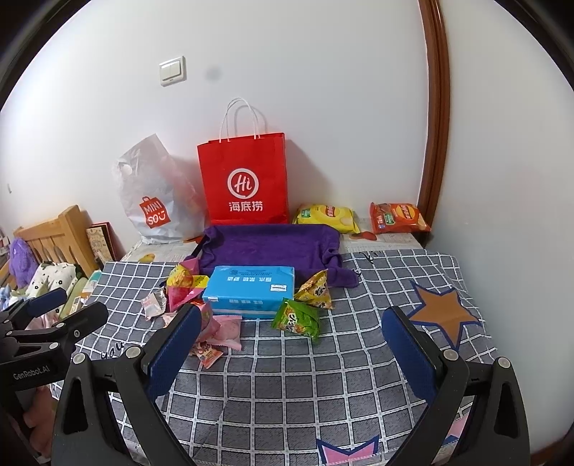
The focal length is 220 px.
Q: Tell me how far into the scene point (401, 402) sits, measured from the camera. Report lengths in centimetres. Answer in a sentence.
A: The depth of point (401, 402) is 21.9 centimetres.
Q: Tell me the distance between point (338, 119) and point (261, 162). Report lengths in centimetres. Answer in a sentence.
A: Between point (338, 119) and point (261, 162), the distance is 26.2 centimetres.
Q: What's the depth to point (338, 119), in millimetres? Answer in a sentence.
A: From where the picture was taken, point (338, 119) is about 549 millimetres away.
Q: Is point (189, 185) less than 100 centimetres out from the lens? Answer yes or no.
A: Yes.
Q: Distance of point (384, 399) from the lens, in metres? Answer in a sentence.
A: The distance between the lens and point (384, 399) is 0.229 metres.
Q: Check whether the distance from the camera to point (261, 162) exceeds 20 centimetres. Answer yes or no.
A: Yes.
